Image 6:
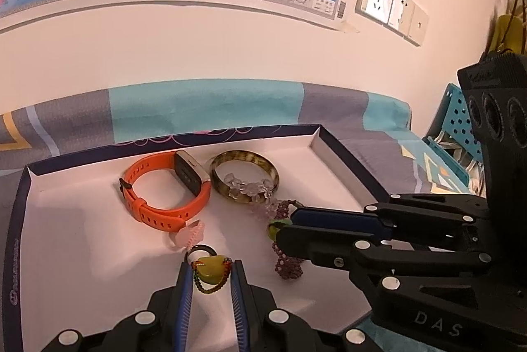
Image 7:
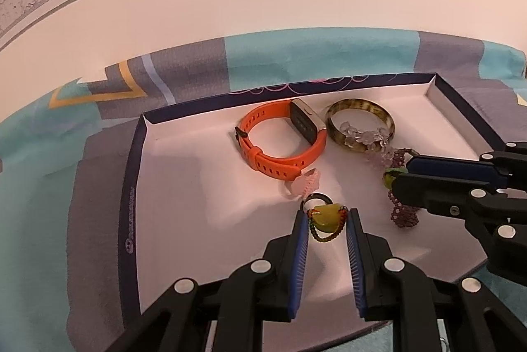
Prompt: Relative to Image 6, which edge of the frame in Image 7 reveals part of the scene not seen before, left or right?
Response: left

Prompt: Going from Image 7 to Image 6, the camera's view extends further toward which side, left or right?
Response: right

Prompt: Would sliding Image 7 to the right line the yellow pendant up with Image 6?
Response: no

